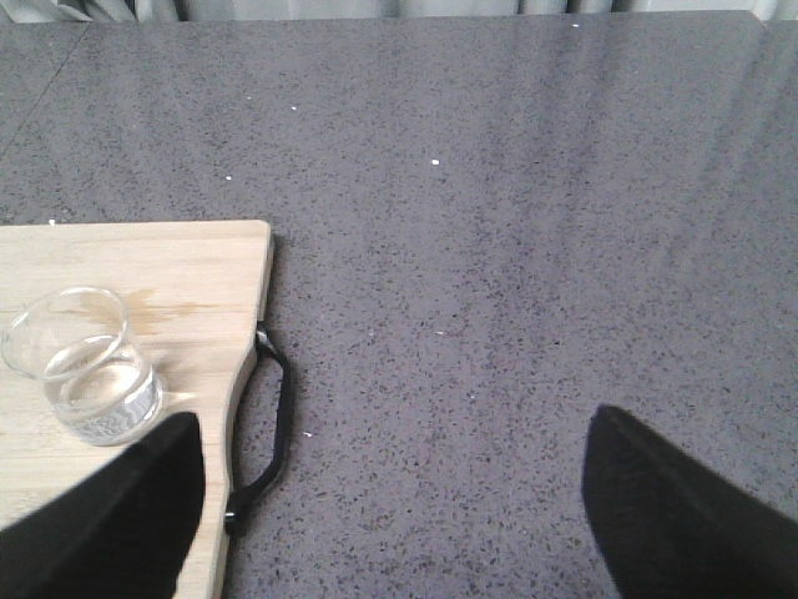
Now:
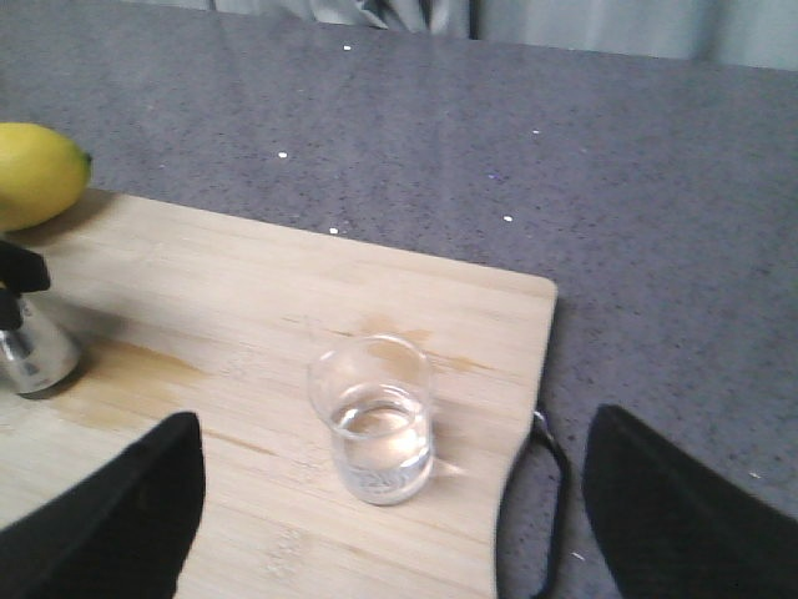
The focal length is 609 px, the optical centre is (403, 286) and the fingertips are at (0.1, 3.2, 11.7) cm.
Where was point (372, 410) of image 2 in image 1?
[93, 365]
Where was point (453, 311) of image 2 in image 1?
[174, 266]
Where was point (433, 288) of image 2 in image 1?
[153, 251]
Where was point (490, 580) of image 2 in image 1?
[222, 470]
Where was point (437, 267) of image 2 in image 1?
[155, 232]
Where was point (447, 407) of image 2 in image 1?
[174, 347]
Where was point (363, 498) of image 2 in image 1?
[97, 443]
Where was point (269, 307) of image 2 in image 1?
out of view
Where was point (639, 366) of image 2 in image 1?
[348, 275]
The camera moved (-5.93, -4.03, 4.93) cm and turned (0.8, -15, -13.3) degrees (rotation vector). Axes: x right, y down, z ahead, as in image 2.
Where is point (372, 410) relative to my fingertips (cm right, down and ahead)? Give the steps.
In image 1: (93, 365)
Lens distortion: small
With the camera's turn undone = (93, 365) rotated by (-0.8, 15, 13.3) degrees = (263, 317)
Parallax in x = 263 - 372 = -109 px
Pixels from centre = 263 - 403 = -140 px
Depth = (focal length * move right - pixels from centre * move ahead) / parallax = (609 * (-5.93) - (-140) * 4.93) / (-109) = (-3611.37 - (-690.2)) / (-109) = -2921.17 / (-109) = 26.8 cm
Right of the camera = (x - centre x) * depth / focal length = (372 - 403) * 26.8 / 609 = -1.4 cm
Down from the camera = (y - centre y) * depth / focal length = (410 - 286) * 26.8 / 609 = 5.5 cm
Offset = (right, down, depth) - fingertips = (-1.4, 5.5, 26.8) - (0.1, 3.2, 11.7) = (-1.5, 2.3, 15.1) cm
Between the fingers? no
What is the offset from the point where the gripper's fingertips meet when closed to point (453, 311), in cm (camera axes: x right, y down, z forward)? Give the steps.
In image 1: (174, 266)
Lens distortion: small
With the camera's turn undone = (174, 266) rotated by (-0.8, 15, 13.3) degrees = (351, 244)
Parallax in x = 351 - 453 = -102 px
Pixels from centre = 351 - 403 = -52 px
Depth = (focal length * move right - pixels from centre * move ahead) / parallax = (609 * (-5.93) - (-52) * 4.93) / (-102) = (-3611.37 - (-256.36)) / (-102) = -3355.01 / (-102) = 32.9 cm
Right of the camera = (x - centre x) * depth / focal length = (453 - 403) * 32.9 / 609 = 2.7 cm
Down from the camera = (y - centre y) * depth / focal length = (311 - 286) * 32.9 / 609 = 1.4 cm
Offset = (right, down, depth) - fingertips = (2.7, 1.4, 32.9) - (0.1, 3.2, 11.7) = (2.6, -1.8, 21.2) cm
Between the fingers? no
